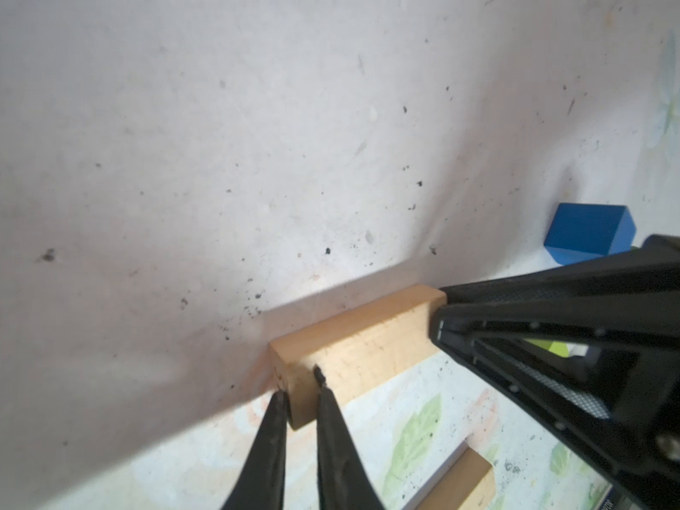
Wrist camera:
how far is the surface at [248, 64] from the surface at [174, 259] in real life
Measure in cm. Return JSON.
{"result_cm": 5.6}
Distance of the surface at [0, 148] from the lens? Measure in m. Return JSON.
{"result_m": 0.051}
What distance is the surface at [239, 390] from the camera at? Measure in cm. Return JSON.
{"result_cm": 9.5}
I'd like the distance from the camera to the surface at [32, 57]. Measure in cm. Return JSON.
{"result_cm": 5.2}
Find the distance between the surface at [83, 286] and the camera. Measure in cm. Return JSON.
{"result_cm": 6.5}
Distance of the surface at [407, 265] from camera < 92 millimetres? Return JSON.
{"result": false}
